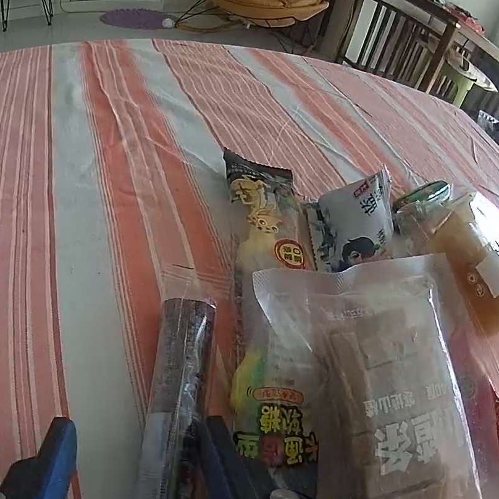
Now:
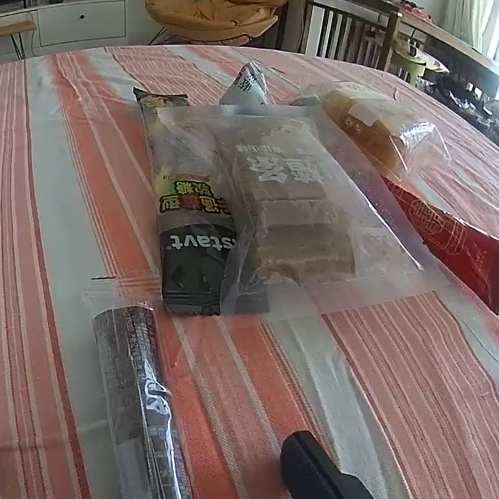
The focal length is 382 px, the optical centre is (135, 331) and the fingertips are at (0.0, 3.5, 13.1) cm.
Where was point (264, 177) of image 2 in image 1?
[388, 467]
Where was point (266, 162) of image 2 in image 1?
[394, 436]
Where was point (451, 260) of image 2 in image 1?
out of view
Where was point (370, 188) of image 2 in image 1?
[476, 418]
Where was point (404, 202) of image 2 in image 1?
out of view
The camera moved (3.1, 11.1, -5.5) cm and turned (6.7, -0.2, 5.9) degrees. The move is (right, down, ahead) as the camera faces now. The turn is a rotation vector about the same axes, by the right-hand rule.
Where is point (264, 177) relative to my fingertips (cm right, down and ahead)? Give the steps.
Same point in image 1: (388, 467)
Lens distortion: too large to triangulate
Depth by eye ≈ 14.7 cm
Right of the camera ≈ 5.5 cm
Down from the camera ≈ -6.6 cm
Offset = (right, down, depth) − fingertips = (5.5, -6.6, 14.7) − (0.0, 3.5, 13.1) = (5.5, -10.1, 1.6) cm
Between the fingers? no
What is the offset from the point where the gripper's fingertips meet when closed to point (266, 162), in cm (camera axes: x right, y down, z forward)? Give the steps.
Same point in image 1: (394, 436)
Lens distortion: too large to triangulate
Depth by eye ≈ 15.1 cm
Right of the camera ≈ 5.8 cm
Down from the camera ≈ -7.5 cm
Offset = (right, down, depth) − fingertips = (5.8, -7.5, 15.1) − (0.0, 3.5, 13.1) = (5.8, -11.0, 2.0) cm
Between the fingers? no
